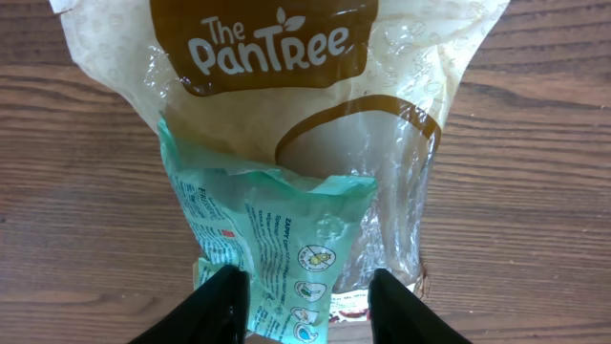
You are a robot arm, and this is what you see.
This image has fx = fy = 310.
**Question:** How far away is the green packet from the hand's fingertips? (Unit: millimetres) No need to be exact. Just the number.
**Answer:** 21

